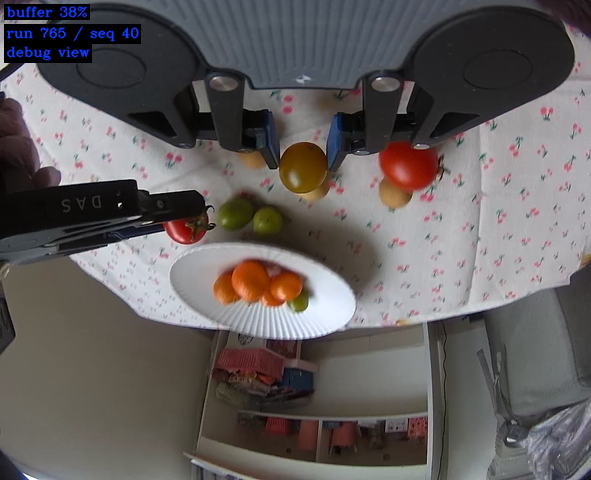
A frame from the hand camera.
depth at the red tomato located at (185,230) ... 18.0 centimetres.
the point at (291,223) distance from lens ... 24.9 centimetres.
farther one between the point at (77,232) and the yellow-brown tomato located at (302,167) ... The yellow-brown tomato located at (302,167).
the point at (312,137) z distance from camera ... 18.5 centimetres.
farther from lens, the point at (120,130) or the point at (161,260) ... The point at (161,260).
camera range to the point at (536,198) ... 19.1 centimetres.
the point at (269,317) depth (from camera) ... 35.8 centimetres.
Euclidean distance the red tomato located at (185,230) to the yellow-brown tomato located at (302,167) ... 9.6 centimetres.
